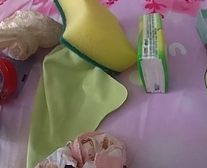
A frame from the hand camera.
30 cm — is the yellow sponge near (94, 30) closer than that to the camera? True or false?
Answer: True.
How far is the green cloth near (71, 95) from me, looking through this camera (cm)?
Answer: 17.8
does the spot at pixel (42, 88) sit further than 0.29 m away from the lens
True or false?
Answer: False.
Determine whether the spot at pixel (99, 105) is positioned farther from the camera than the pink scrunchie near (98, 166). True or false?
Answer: True.
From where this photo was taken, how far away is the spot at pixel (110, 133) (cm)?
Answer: 15.6
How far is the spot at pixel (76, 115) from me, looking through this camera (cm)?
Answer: 16.9
